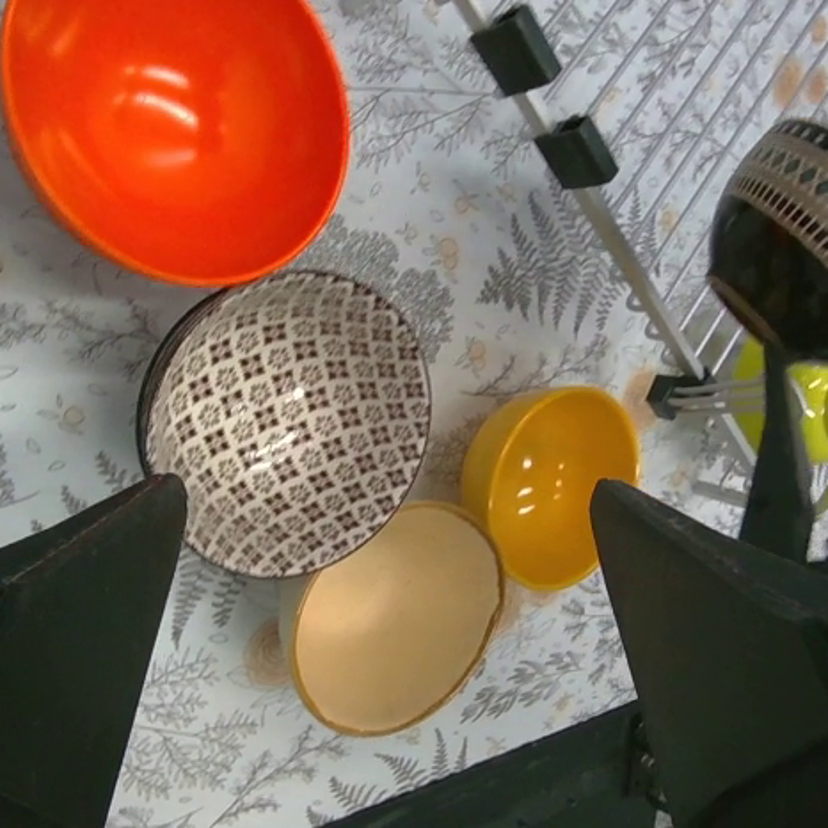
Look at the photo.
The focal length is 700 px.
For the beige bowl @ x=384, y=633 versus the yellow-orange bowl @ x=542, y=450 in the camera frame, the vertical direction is down.
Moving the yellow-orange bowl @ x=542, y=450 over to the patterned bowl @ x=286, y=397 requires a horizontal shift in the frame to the left.
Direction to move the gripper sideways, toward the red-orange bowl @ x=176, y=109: left.
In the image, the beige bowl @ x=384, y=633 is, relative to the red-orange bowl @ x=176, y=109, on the right.
